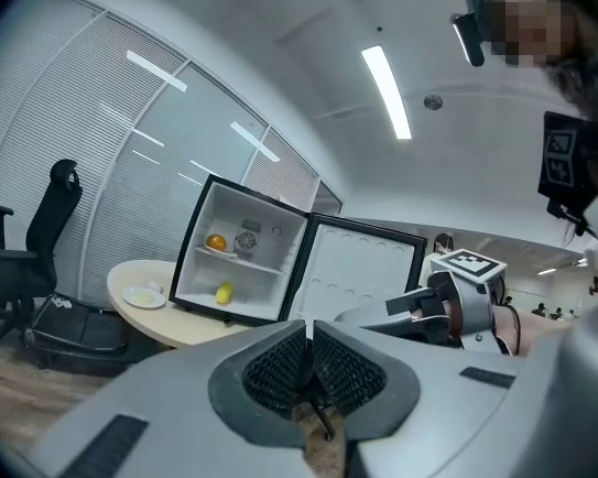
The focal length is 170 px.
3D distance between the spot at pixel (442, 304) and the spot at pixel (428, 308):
0.6 in
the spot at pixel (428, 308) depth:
4.6 in
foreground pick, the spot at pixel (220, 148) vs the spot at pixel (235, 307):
the spot at pixel (235, 307)
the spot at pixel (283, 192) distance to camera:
79.8 in
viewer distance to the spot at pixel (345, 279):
20.4 in
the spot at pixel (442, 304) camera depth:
4.5 in
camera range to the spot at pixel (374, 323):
4.9 in
